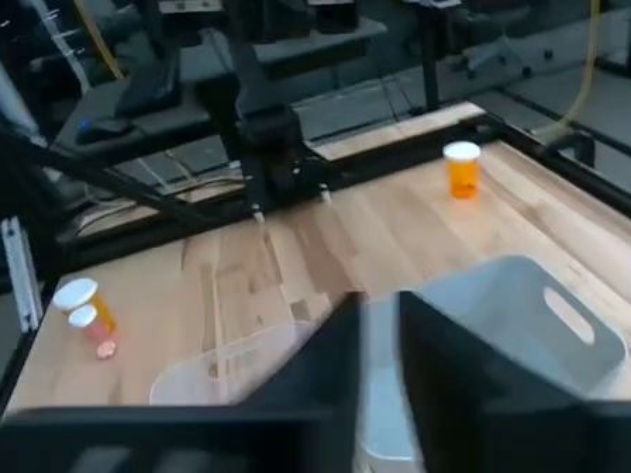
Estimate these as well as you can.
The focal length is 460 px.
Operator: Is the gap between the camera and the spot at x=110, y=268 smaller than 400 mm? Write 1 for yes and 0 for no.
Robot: 0
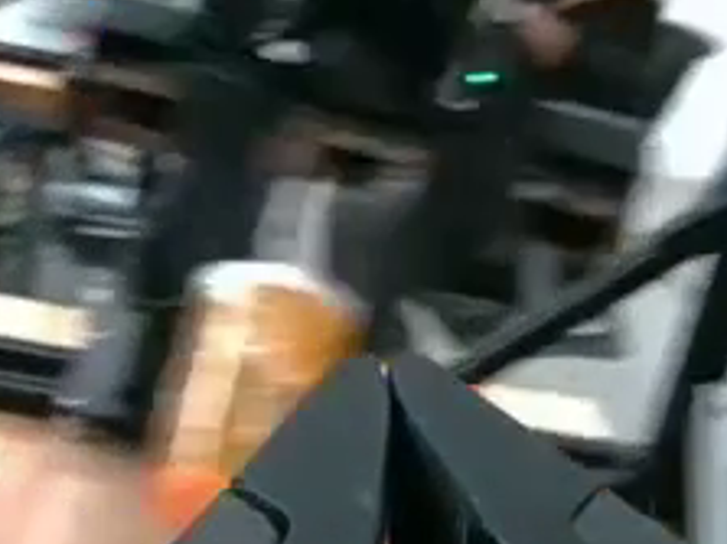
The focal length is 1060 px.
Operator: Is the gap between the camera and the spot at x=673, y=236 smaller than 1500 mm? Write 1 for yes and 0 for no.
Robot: 1
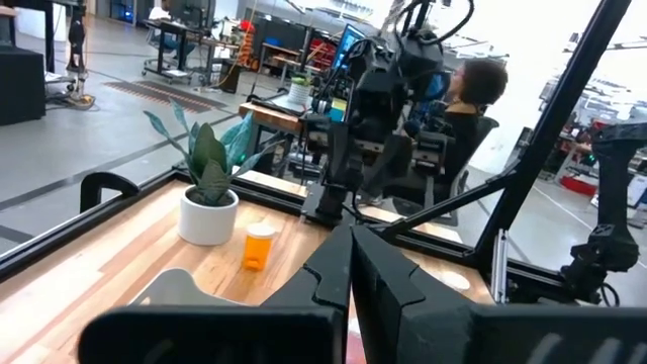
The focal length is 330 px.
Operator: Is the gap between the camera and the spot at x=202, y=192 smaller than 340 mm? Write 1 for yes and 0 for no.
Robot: 0
